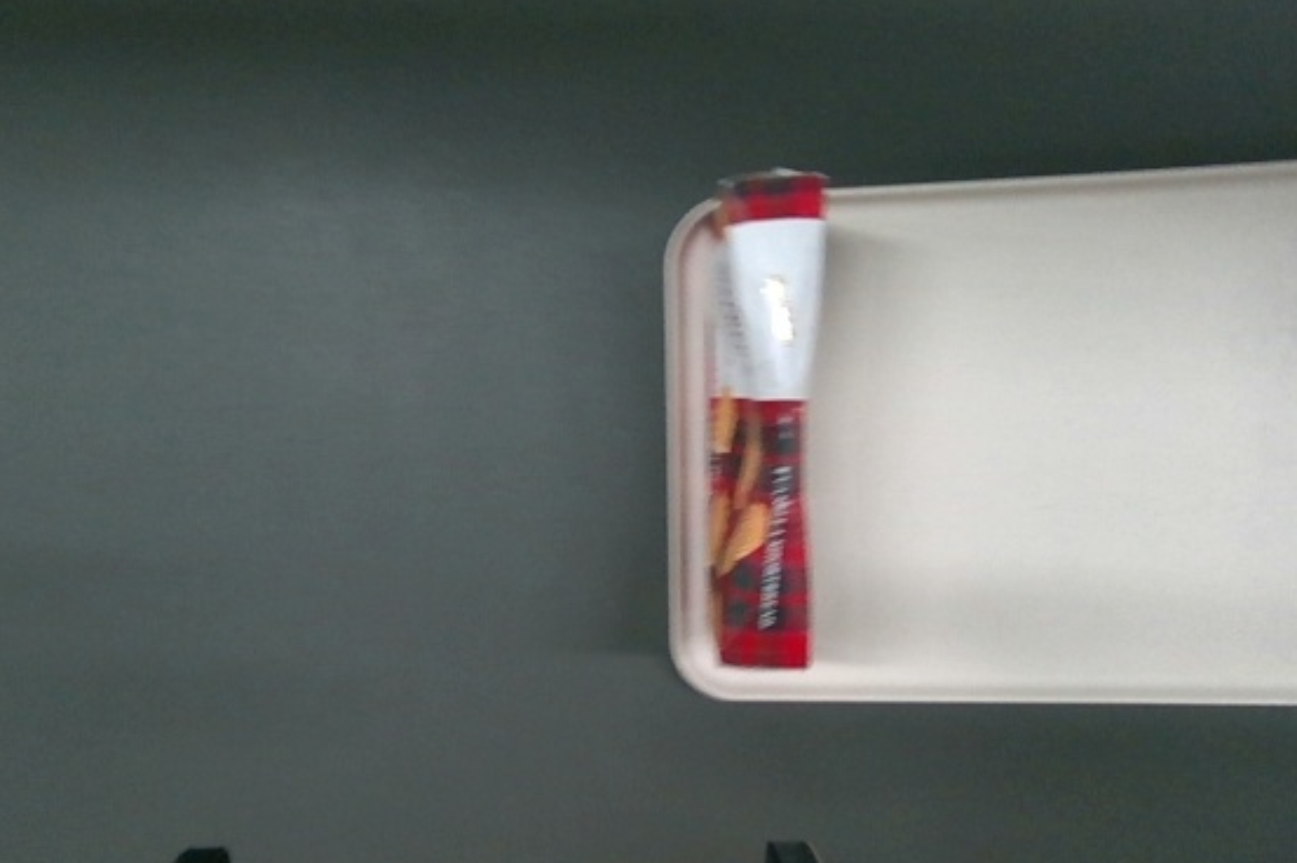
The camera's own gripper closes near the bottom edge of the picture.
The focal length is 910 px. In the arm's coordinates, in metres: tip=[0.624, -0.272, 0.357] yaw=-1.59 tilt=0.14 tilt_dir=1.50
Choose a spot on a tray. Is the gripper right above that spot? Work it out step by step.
Tray: pixel (1056, 399)
Going straight down, the gripper lands at: (620, 557)
Offset right in the picture ~ 0.221 m
Offset up in the picture ~ 0.083 m
Picture right, in the arm's axes = (cos(yaw), sin(yaw)) = (cos(-1.59), sin(-1.59)) = (-0.019, -1.000)
Picture up, in the arm's axes = (-sin(yaw), cos(yaw)) = (1.000, -0.019)
Move = offset right * picture right + offset up * picture up = 0.221 * (-0.019, -1.000) + 0.083 * (1.000, -0.019) = (0.079, -0.223) m
Goal = tip + move = (0.624, -0.272) + (0.079, -0.223) = (0.703, -0.495) m
Length of the move = sqrt(0.079**2 + (-0.223)**2) = 0.237 m
Lined up (within 0.02 m)? 0.237 >= 0.02, so no
